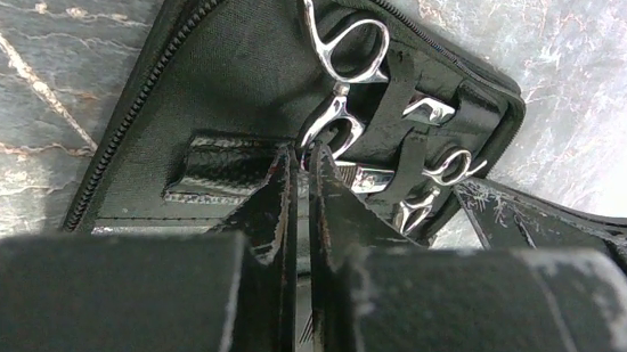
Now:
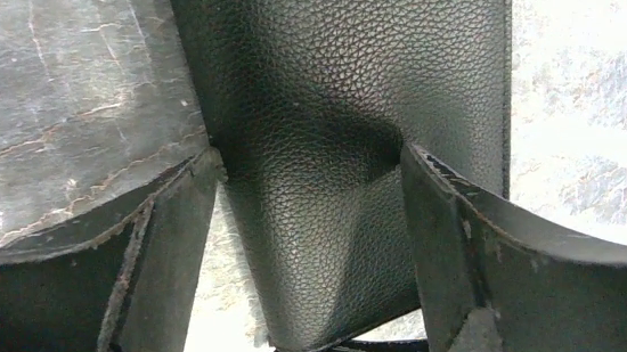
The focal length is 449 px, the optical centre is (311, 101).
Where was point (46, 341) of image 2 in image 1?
on the gripper
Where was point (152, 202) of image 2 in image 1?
on the gripper
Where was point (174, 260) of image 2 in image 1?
on the gripper
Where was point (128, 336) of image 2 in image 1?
on the gripper
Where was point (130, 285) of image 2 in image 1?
on the gripper
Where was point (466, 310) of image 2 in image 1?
on the gripper
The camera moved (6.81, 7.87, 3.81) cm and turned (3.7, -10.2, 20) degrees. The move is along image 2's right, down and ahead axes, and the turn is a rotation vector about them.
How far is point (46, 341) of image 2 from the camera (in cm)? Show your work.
In image 1: it moves with the camera, so can't triangulate
Estimated depth ≈ 5.9 cm
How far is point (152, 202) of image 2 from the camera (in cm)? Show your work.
In image 1: it moves with the camera, so can't triangulate
Estimated depth ≈ 9.6 cm
